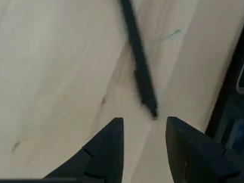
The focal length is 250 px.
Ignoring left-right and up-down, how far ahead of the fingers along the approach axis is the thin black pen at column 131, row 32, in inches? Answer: 4.2in
